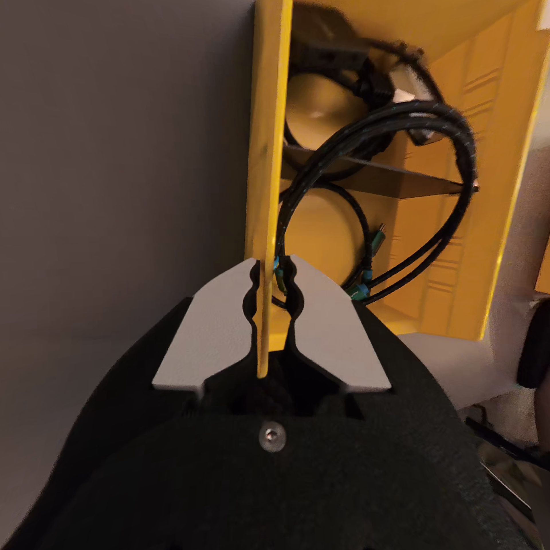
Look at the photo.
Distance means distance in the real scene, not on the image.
Q1. How far is the spot at pixel 541,224 away from the spot at pixel 45,166? Use a full sentence.
A1. Between the spot at pixel 541,224 and the spot at pixel 45,166, the distance is 0.660 meters.

Q2. Tell me the distance between the camera and the spot at pixel 340,180. Use a full sentence.
A2. Seen from the camera, the spot at pixel 340,180 lies at a depth of 0.210 meters.

Q3. Which is more close to camera, the spot at pixel 267,169 or the spot at pixel 45,166? Use a full sentence.
A3. Looking at the spot at pixel 267,169 and the spot at pixel 45,166, what sits nearer the lens is the spot at pixel 267,169.

Q4. Could you estimate how much farther the spot at pixel 541,224 is from the camera than the spot at pixel 287,326? Use a full sentence.
A4. The camera's distance to the spot at pixel 541,224 is greater than its distance to the spot at pixel 287,326 by 0.176 meters.

Q5. How far is the spot at pixel 27,454 from where the picture was taken? Use a full sentence.
A5. The z-distance from the camera to the spot at pixel 27,454 is 0.187 meters.

Q6. depth from camera for the spot at pixel 224,220
Use a full sentence.
A6. The spot at pixel 224,220 sits 0.210 meters from the camera.

Q7. how far is it the spot at pixel 287,326 to the spot at pixel 267,169
Use a full sentence.
A7. The direct distance between the spot at pixel 287,326 and the spot at pixel 267,169 works out to 0.142 meters.

Q8. Kindly provide the distance between the spot at pixel 27,454 and the spot at pixel 340,180. Use a full sentence.
A8. A straight line from the spot at pixel 27,454 to the spot at pixel 340,180 would be 0.349 meters long.

